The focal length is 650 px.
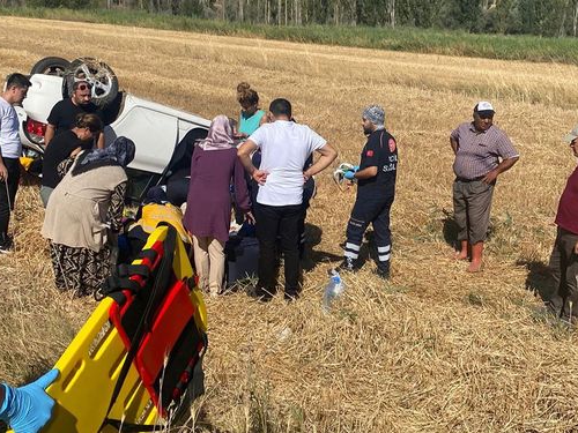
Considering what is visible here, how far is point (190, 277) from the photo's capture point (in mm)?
3116

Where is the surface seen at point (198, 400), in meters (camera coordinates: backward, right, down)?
(-3.54, -0.49, 1.00)

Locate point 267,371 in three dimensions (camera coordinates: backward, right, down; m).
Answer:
(-4.33, -0.14, 1.03)

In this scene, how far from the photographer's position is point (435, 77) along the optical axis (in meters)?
21.5

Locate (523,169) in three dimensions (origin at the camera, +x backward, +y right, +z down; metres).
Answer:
(-10.31, 3.64, -0.74)

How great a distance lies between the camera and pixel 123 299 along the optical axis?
2469 mm

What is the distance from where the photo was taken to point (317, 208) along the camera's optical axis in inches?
326

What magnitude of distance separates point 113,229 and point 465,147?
361 cm

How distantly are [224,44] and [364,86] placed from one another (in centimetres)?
1395

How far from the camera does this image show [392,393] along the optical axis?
161 inches

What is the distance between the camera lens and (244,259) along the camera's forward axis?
608 centimetres

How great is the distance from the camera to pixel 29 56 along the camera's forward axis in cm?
2106

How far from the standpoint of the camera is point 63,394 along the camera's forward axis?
2.22 meters

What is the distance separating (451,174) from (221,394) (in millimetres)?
6971

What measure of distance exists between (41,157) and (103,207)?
3.14 m

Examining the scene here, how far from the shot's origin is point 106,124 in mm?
7338

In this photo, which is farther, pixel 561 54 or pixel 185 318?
pixel 561 54

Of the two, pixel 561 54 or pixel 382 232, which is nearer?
pixel 382 232

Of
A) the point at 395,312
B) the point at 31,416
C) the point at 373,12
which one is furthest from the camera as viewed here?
the point at 373,12

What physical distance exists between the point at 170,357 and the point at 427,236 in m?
5.20

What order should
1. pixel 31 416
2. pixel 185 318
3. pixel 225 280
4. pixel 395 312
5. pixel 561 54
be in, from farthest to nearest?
pixel 561 54 → pixel 225 280 → pixel 395 312 → pixel 185 318 → pixel 31 416

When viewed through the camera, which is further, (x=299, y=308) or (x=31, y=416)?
(x=299, y=308)

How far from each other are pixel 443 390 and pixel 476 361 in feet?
1.10
